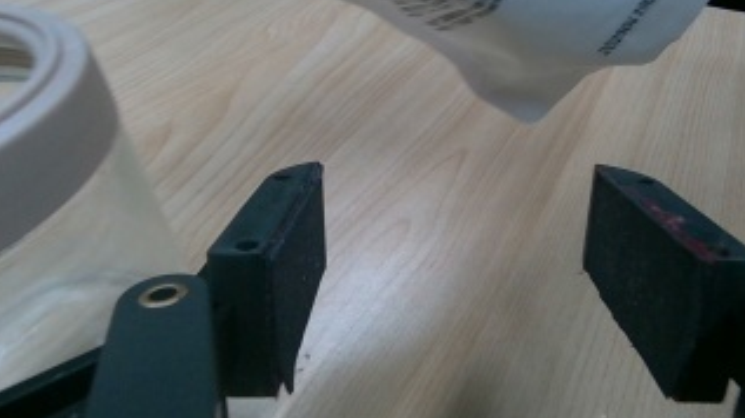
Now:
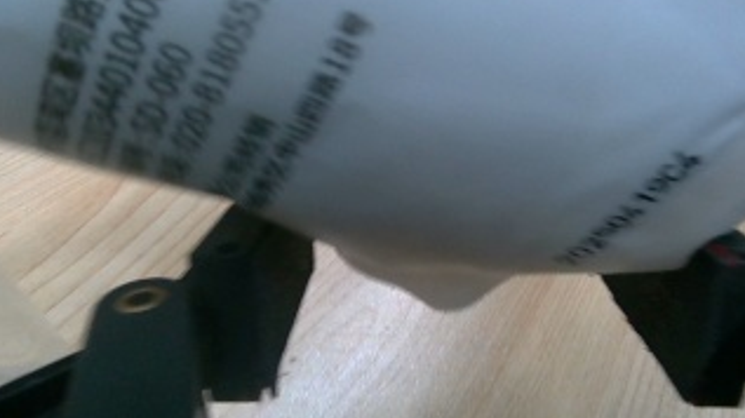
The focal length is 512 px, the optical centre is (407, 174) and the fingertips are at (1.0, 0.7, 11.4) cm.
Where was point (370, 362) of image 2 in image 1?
[393, 278]
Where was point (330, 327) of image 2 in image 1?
[368, 238]
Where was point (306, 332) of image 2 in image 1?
[346, 249]
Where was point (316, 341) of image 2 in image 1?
[353, 256]
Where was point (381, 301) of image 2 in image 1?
[415, 213]
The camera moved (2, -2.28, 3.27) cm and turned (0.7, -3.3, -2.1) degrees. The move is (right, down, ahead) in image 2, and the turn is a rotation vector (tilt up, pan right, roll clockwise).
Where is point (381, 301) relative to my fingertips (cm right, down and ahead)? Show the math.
Match in image 1: (415, 213)
Lens distortion: small
Corrected for the turn = (415, 213) rotated by (-0.7, 3.3, 2.1) degrees = (443, 220)
Shift in y = 220 - 301 = -81 px
Pixels from centre = 220 - 174 = 46 px
Depth = (focal length * move down - pixels from centre * move ahead) / shift = (512 * (-2.28) - 46 * 3.27) / (-81) = (-1167.36 - 150.42) / (-81) = -1317.78 / (-81) = 16.3 cm
Right of the camera = (x - centre x) * depth / focal length = (381 - 407) * 16.3 / 512 = -0.8 cm
Down from the camera = (y - centre y) * depth / focal length = (301 - 174) * 16.3 / 512 = 4.0 cm
From the fingertips = (right, down, depth) - fingertips = (-0.8, 4.0, 16.3) - (1.0, 0.7, 11.4) = (-1.8, 3.3, 4.9) cm
Would the fingertips close on that exact spot? no
